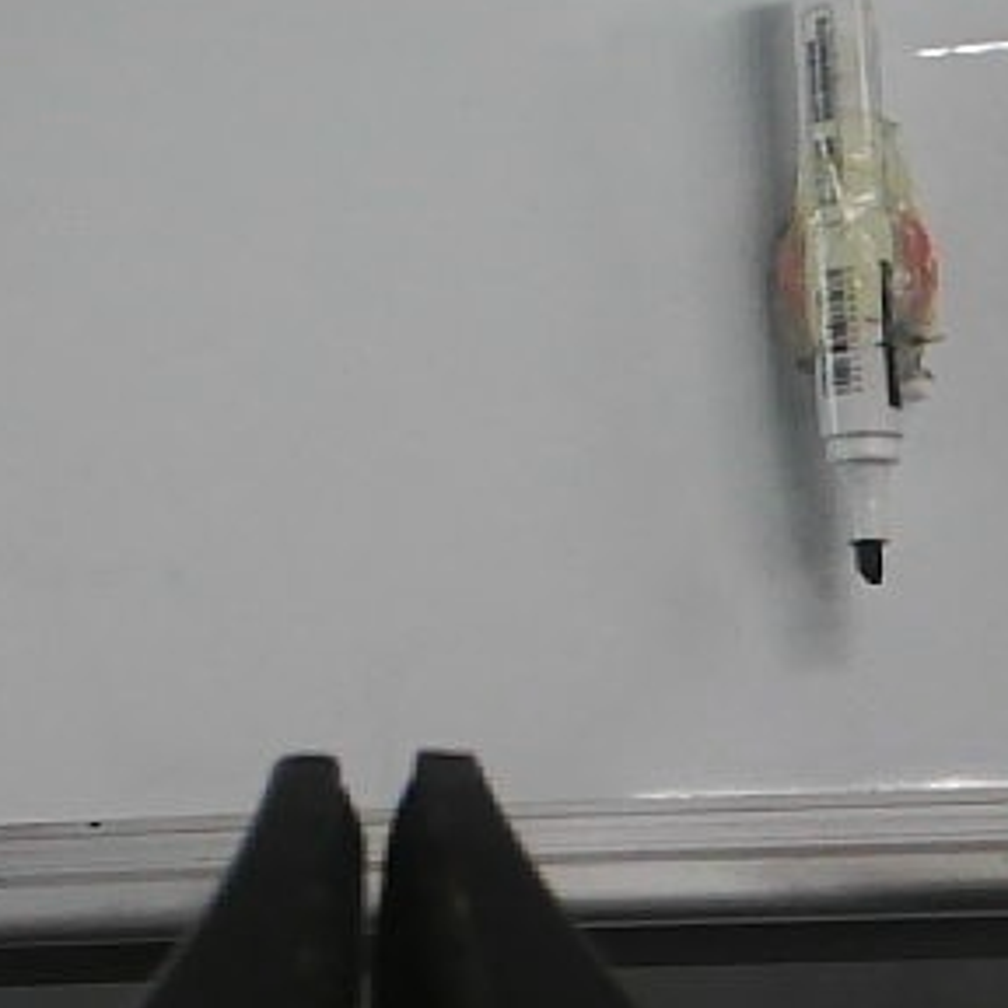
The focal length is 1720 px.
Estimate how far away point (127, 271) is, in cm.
35.1
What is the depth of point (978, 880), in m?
0.303
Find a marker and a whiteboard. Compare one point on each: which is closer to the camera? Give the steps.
Marker: at (855, 267), depth ≈ 31.7 cm
Whiteboard: at (15, 197), depth ≈ 35.7 cm
Compare the depths: 31.7 < 35.7
Closer to the camera: marker
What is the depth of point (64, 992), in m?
0.315
